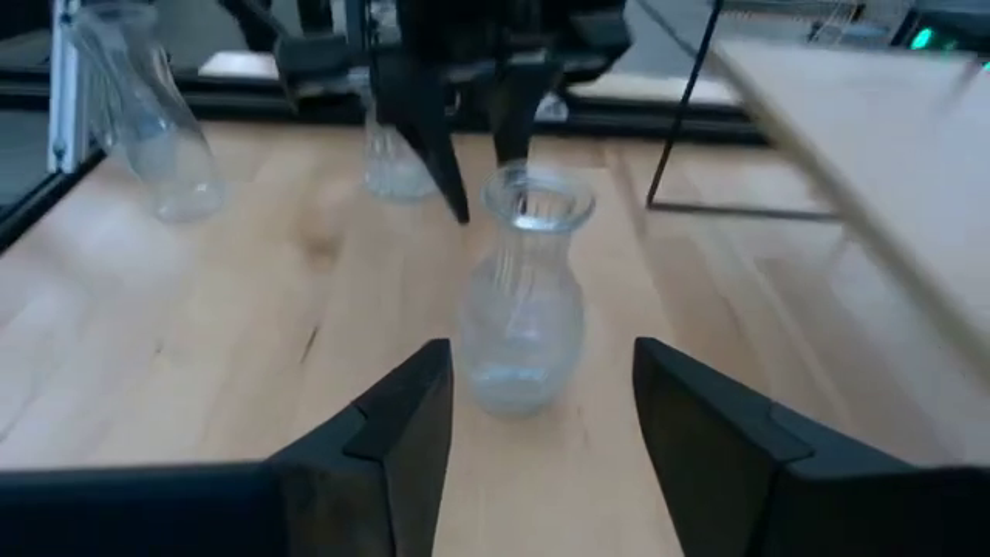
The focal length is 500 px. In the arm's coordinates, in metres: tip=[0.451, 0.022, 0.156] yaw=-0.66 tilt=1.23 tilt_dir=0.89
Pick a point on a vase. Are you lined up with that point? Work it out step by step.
Vase: at (520, 341)
Where the gripper would land if it went straight down: below the image
Gap right in the image ≈ 0.009 m
Gap up in the image ≈ 0.104 m
Image right, in the arm's axes = (cos(yaw), sin(yaw)) = (cos(-0.66), sin(-0.66)) = (0.790, -0.613)
Image up, in the arm's axes = (-sin(yaw), cos(yaw)) = (0.613, 0.790)
Move = gap right × image right + gap up × image up = 0.009 × (0.790, -0.613) + 0.104 × (0.613, 0.790) = (0.071, 0.077) m
New position = tip + move = (0.451, 0.022) + (0.071, 0.077) = (0.522, 0.099) m
Distance to move = √(0.071² + 0.077²) = 0.105 m
Lined up (within 0.02 m)? 0.105 ≥ 0.02, so no
